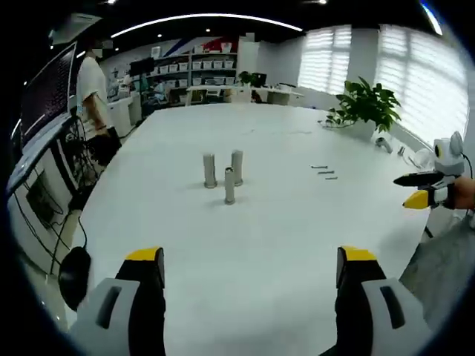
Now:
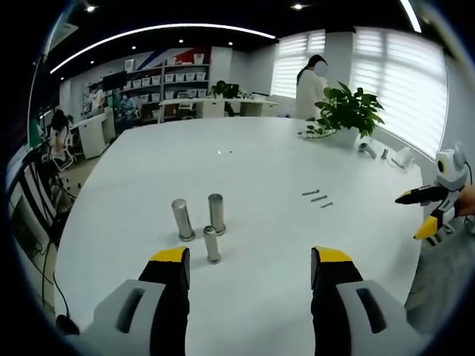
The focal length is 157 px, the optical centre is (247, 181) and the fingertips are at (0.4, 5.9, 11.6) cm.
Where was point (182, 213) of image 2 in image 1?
[210, 164]
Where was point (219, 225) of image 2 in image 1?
[237, 177]
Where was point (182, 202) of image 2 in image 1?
[211, 153]
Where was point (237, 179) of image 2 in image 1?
[257, 152]
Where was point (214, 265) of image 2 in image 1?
[229, 206]
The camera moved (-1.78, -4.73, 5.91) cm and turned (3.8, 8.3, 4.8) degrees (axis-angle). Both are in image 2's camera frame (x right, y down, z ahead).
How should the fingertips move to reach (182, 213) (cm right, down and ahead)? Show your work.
Same point in image 1: (210, 164)
Lens distortion: too large to triangulate
Estimated depth ≈ 18.3 cm
Right of the camera ≈ -8.2 cm
Down from the camera ≈ 4.1 cm
Offset = (right, down, depth) − fingertips = (-8.2, 4.1, 18.3) − (0.4, 5.9, 11.6) = (-8.6, -1.8, 6.7) cm
Would the fingertips close on that exact spot? no
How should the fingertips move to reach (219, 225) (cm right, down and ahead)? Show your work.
Same point in image 1: (237, 177)
Lens distortion: small
Without the rotation = (237, 177) rotated by (-3.8, -8.3, -4.8) degrees = (214, 189)
Shift in y = 189 − 225 = -36 px
Pixels from centre = 189 − 181 = 8 px
Depth = (focal length × move down − pixels from centre × move ahead) / shift = (157 × (-4.73) − 8 × 5.91) / (-36) = (-742.61 − 47.28) / (-36) = -789.89 / (-36) = 21.9 cm
Right of the camera ≈ -4.1 cm
Down from the camera ≈ 6.5 cm
Offset = (right, down, depth) − fingertips = (-4.1, 6.5, 21.9) − (0.4, 5.9, 11.6) = (-4.5, 0.6, 10.3) cm
Would the fingertips close on that exact spot? no
